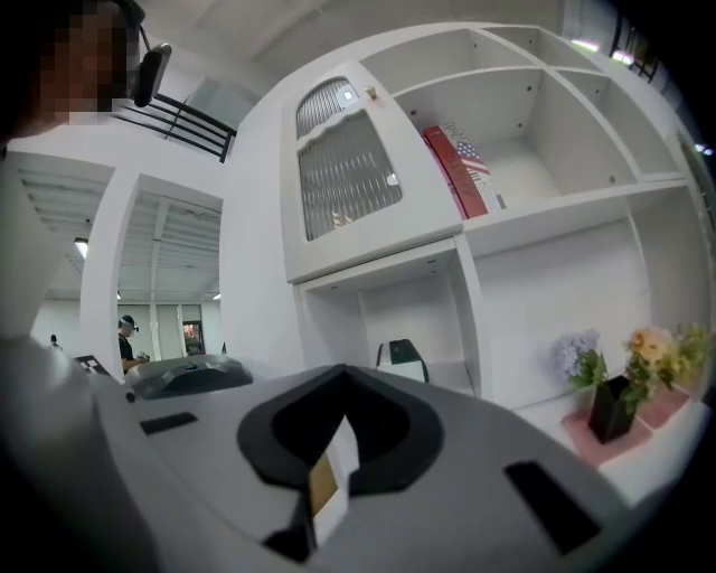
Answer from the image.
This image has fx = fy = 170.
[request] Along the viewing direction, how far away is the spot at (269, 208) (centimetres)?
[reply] 79.2 cm
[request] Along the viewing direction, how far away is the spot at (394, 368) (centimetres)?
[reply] 23.0 cm
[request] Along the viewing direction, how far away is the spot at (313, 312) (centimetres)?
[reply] 31.9 cm
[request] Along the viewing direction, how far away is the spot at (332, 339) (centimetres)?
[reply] 34.9 cm
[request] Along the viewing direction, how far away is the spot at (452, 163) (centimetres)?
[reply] 24.8 cm
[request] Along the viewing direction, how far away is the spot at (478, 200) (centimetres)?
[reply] 23.0 cm
